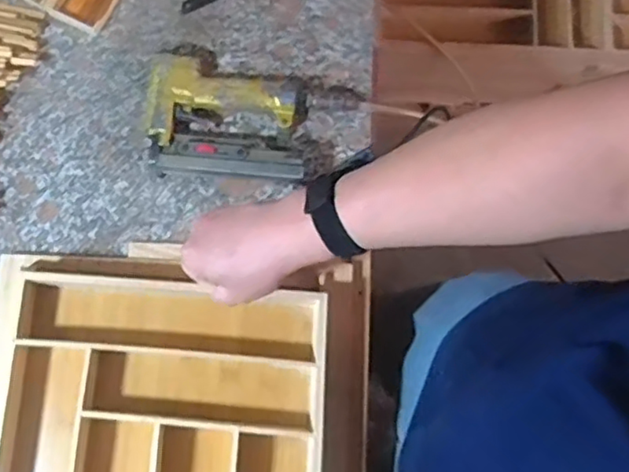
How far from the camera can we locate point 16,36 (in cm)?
68.9

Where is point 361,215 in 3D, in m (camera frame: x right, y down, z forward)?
(0.031, -0.015, 0.459)

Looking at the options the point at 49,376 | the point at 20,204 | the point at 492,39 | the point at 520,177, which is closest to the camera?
the point at 520,177

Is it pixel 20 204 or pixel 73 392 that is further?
pixel 20 204

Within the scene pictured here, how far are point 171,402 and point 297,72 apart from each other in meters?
0.405

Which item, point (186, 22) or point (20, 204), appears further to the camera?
point (186, 22)

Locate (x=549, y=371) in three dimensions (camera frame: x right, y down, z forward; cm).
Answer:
(13.5, 8.0, 39.4)

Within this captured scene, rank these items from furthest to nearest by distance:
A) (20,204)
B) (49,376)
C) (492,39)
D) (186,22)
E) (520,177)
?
1. (492,39)
2. (186,22)
3. (20,204)
4. (49,376)
5. (520,177)

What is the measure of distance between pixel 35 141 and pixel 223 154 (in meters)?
0.226

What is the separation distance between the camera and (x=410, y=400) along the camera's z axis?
674mm

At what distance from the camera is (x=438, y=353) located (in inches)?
25.77

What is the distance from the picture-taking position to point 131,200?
68.1 cm

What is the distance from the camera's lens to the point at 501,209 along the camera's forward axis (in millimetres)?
405

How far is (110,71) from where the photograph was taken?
0.707 metres

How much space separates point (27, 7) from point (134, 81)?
0.546 ft

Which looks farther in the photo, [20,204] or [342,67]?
[342,67]

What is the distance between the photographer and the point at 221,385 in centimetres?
63.3

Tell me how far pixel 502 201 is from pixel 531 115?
5.4 centimetres

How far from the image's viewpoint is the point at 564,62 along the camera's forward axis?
1.295m

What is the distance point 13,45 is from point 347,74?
397 mm

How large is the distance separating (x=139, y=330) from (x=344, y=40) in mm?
415

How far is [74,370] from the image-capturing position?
60.3cm

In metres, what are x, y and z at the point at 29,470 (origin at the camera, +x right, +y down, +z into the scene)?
(-0.289, 0.237, 0.587)
